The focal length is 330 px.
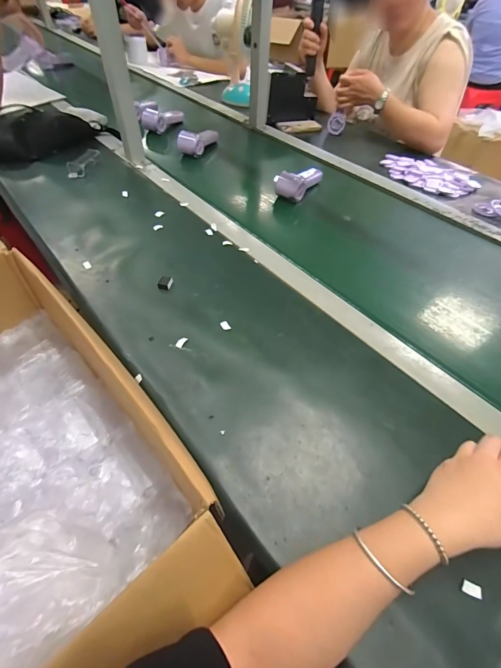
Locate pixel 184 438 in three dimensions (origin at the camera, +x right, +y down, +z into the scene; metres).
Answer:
(-0.084, 0.134, 0.420)

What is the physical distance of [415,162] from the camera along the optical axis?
37.03 inches

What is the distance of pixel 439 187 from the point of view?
0.85 meters

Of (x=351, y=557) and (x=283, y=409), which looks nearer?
(x=351, y=557)

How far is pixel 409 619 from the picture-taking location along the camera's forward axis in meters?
0.31

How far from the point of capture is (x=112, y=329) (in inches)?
20.63

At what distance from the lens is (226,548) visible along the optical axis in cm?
29.5

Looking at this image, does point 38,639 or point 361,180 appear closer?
point 38,639

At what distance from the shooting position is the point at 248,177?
1043 millimetres

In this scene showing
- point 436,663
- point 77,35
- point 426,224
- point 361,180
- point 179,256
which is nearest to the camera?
point 436,663

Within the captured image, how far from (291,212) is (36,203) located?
0.62 meters

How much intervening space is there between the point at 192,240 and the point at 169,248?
0.164ft

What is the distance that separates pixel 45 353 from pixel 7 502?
9.11 inches

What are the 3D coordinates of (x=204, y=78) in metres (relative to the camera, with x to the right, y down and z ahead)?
(-0.204, -1.129, 1.441)

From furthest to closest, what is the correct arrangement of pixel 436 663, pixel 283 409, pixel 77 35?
pixel 77 35
pixel 283 409
pixel 436 663

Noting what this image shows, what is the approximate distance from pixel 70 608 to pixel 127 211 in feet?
2.27

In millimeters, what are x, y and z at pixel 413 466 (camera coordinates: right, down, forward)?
(190, 154, 379)

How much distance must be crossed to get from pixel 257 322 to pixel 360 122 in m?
1.12

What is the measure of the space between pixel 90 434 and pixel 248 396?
0.24m

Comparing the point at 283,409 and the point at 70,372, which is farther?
the point at 70,372

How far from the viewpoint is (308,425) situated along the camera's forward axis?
1.401ft

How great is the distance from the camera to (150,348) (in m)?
0.50

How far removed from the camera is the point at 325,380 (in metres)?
0.48
